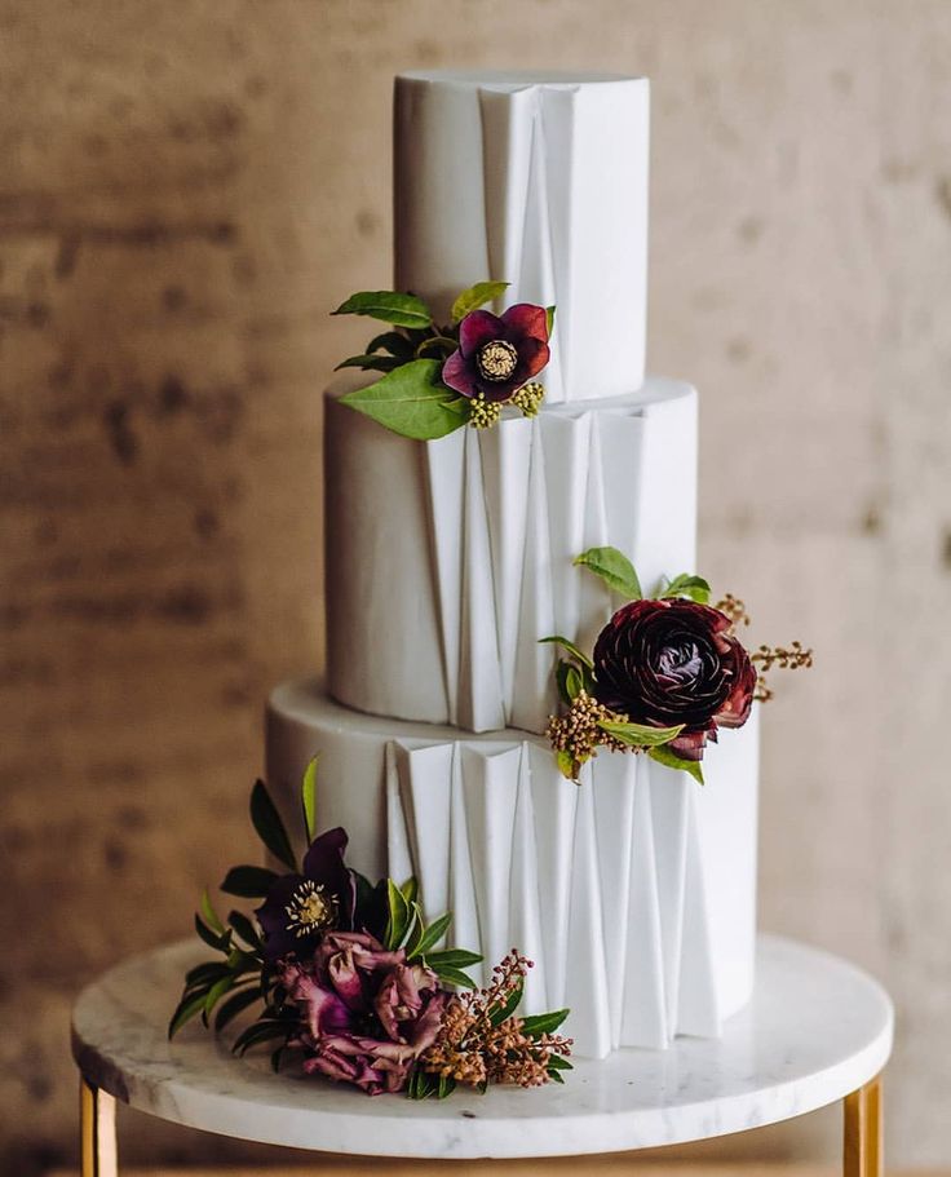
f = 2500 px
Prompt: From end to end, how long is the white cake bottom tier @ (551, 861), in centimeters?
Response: 22.0 centimeters.

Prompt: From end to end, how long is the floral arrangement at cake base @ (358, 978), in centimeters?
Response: 16.2 centimeters.

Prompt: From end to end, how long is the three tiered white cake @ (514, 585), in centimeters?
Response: 40.5 centimeters.

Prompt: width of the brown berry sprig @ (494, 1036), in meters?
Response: 0.044 meters.

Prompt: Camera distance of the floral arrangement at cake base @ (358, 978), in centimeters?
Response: 100.1 centimeters.

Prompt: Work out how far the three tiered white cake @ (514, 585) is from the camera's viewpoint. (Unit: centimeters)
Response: 102.8 centimeters.

